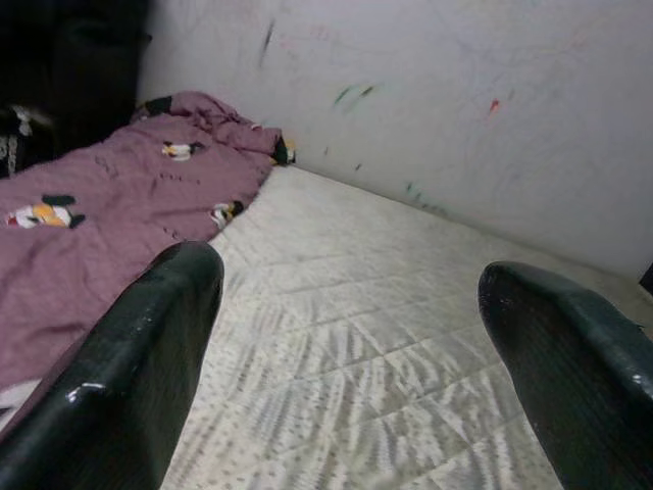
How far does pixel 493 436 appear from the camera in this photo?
2.009 feet

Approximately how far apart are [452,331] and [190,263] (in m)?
0.80

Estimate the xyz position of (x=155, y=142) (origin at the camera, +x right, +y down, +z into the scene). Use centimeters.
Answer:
(-45.7, -27.2, 110.2)

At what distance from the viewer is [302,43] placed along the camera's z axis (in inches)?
49.23

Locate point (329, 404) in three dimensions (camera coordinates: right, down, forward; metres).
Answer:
(0.002, 0.222, 0.574)

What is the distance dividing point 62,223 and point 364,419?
61.2cm

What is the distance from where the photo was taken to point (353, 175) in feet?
4.57

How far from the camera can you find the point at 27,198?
771mm

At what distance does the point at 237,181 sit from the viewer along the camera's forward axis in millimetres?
1059

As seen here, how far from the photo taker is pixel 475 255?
3.903ft

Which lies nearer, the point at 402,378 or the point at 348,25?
the point at 402,378

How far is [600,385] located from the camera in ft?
0.20

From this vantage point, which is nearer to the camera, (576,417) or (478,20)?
(576,417)

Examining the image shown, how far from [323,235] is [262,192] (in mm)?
237

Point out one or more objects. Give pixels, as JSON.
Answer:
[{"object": "pale wall", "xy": [459, 92]}]

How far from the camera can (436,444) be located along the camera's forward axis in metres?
0.57

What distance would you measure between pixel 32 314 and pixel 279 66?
1017 mm

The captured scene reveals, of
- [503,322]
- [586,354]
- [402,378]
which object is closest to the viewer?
[586,354]
